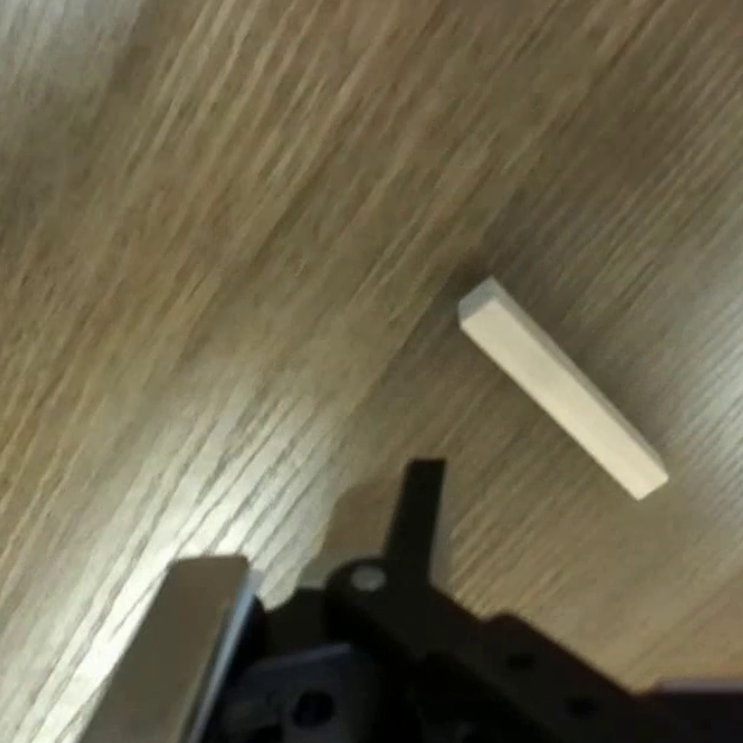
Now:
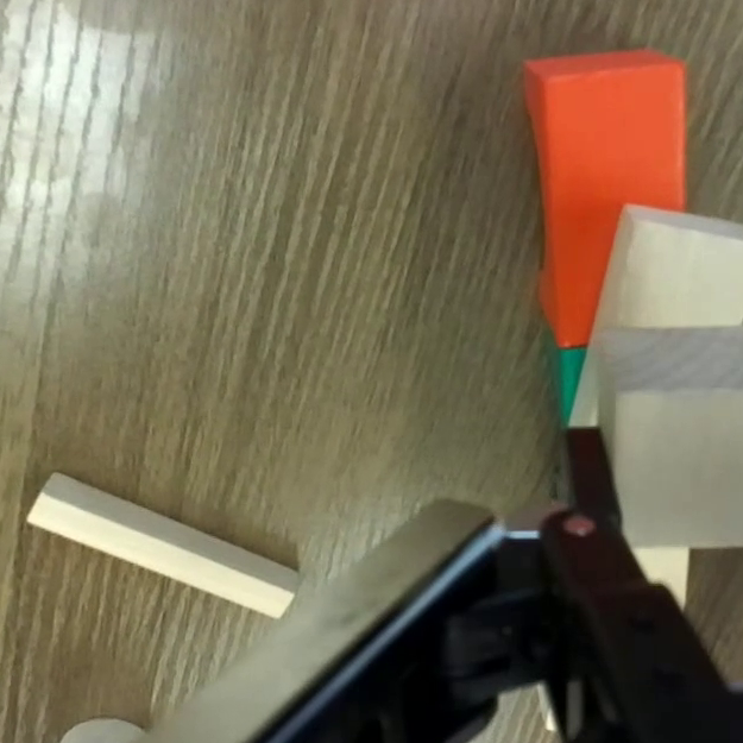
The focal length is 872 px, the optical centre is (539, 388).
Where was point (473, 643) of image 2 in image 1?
on the gripper
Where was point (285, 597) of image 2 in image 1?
[658, 478]
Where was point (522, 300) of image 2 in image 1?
out of view
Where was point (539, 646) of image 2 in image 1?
on the gripper
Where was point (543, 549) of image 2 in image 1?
on the gripper
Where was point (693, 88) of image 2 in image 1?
out of view
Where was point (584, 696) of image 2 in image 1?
on the gripper
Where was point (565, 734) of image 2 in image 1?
on the gripper
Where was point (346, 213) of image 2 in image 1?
out of view
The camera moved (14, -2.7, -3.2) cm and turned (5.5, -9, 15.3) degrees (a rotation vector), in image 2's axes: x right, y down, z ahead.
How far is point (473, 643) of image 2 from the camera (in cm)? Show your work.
Match in image 1: it moves with the camera, so can't triangulate
Depth by eye ≈ 11.7 cm
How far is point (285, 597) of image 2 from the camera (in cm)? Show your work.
Match in image 1: (658, 478)
Lens distortion: small
Corrected for the turn = (658, 478) rotated by (-5.5, 9, -15.3) degrees = (835, 512)
Disparity in x = 835 - 285 = 550 px
Pixels from centre = 835 - 539 = 296 px
Depth = (focal length * move right - pixels from centre * move ahead) / disparity = (872 * 14 - 296 * (-3.2)) / 550 = (12208 - (-947.2)) / 550 = 13155.2 / 550 = 23.9 cm
